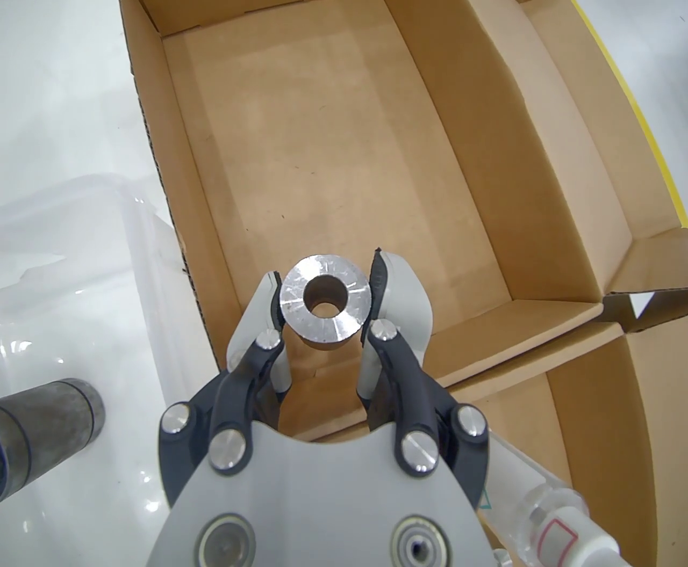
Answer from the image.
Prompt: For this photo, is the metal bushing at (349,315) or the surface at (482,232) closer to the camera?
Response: the metal bushing at (349,315)

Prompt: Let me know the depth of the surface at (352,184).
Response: around 7.9 inches

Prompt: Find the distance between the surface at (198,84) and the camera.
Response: around 7.9 inches

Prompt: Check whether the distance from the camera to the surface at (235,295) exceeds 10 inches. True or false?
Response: false

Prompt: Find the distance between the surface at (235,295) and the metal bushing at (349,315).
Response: around 4.2 inches

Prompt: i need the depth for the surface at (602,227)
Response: around 6.4 inches

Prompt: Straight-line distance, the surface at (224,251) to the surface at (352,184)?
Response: around 4.3 inches

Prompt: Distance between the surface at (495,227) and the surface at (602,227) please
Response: around 2.7 inches

